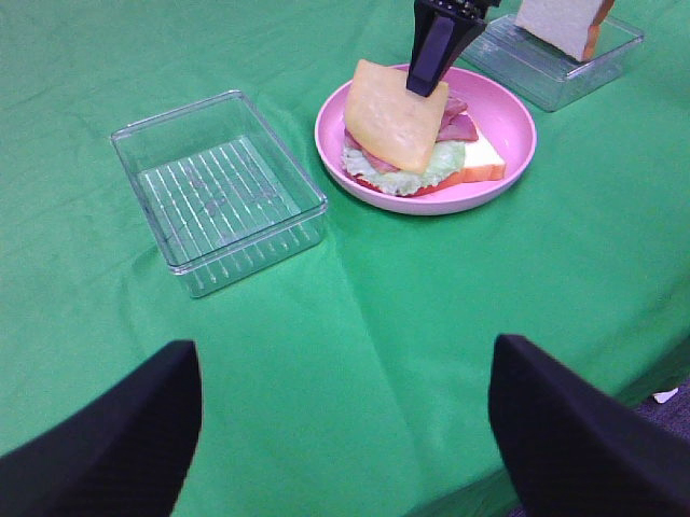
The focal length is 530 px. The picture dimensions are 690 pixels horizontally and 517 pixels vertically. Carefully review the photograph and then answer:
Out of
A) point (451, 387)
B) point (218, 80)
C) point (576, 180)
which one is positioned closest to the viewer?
point (451, 387)

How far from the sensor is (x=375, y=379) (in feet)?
1.243

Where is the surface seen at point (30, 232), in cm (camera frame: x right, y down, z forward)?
(-28.0, -0.3, 48.3)

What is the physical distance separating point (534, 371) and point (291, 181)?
40.4 centimetres

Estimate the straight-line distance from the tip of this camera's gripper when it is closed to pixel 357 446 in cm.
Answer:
25.2

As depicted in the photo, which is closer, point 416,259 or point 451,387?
point 451,387

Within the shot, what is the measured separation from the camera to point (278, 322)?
411 mm

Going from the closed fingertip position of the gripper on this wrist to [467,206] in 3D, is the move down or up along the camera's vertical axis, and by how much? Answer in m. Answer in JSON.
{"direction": "up", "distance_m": 0.057}

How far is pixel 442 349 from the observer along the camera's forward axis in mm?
392

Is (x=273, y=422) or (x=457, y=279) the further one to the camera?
(x=457, y=279)

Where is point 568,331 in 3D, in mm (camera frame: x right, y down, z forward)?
(169, 72, 400)

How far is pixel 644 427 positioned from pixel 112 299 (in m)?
0.420

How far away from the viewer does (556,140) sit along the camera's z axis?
539 millimetres

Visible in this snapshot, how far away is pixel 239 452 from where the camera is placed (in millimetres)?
349

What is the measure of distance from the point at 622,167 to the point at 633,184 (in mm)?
24

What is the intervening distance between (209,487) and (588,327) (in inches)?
11.36

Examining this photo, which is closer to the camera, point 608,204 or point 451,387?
point 451,387

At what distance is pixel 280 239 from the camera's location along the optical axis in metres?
0.432

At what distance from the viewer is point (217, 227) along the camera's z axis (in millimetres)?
477

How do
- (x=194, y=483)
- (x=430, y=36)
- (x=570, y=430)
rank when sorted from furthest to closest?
(x=430, y=36)
(x=194, y=483)
(x=570, y=430)

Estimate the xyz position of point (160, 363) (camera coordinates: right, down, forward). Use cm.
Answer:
(-3.5, 2.5, 10.2)

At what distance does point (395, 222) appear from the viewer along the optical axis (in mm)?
475

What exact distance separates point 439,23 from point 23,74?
0.519 metres

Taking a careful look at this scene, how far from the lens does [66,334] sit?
41.2 cm

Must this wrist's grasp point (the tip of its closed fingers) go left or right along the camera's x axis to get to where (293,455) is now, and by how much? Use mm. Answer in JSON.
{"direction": "left", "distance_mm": 32}

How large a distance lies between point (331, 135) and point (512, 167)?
0.580ft

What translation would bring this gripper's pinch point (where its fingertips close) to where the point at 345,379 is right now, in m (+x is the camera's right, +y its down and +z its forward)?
(0.002, 0.071, 0.258)
